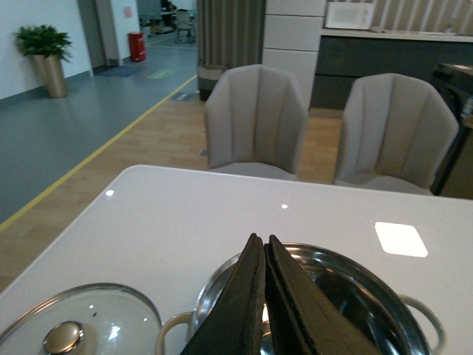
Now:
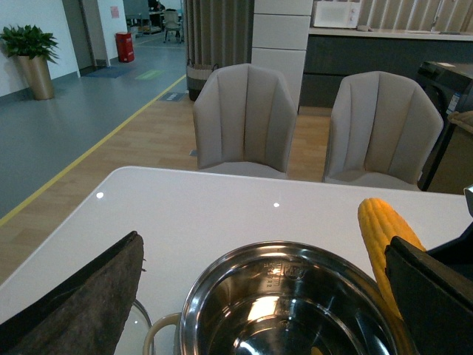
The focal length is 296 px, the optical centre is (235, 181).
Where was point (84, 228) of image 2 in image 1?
[96, 225]
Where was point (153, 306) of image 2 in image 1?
[163, 305]
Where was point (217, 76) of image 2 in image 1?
[229, 76]
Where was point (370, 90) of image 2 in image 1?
[383, 92]
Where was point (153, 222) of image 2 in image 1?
[164, 221]
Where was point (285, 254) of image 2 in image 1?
[299, 257]
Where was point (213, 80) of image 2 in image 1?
[225, 80]
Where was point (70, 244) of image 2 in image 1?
[83, 241]
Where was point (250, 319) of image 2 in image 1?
[262, 319]
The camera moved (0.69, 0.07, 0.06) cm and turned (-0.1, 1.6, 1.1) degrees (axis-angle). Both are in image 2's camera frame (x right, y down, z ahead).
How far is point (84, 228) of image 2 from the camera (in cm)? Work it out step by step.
In image 1: (96, 225)
Lens distortion: small
Corrected for the turn = (96, 225) rotated by (0.1, -1.6, -1.1) degrees = (87, 228)
Parallax in x = 87 − 84 = 3 px, too small to triangulate
Depth by eye ≈ 64.4 cm
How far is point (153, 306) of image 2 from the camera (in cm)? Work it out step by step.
In image 1: (163, 305)
Lens distortion: small
Corrected for the turn = (163, 305) rotated by (0.1, -1.6, -1.1) degrees = (157, 307)
Parallax in x = 157 − 153 = 4 px, too small to triangulate
Depth by eye ≈ 47.1 cm
